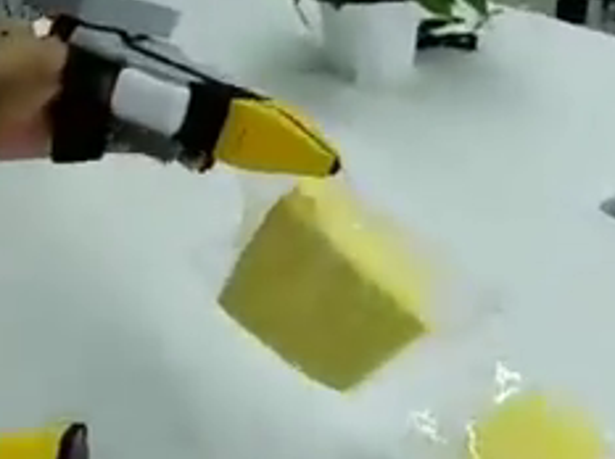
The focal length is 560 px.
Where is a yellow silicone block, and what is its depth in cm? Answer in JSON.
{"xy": [328, 288], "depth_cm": 24.4}
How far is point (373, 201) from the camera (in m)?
0.567
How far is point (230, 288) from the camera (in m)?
0.256
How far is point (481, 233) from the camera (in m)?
0.515
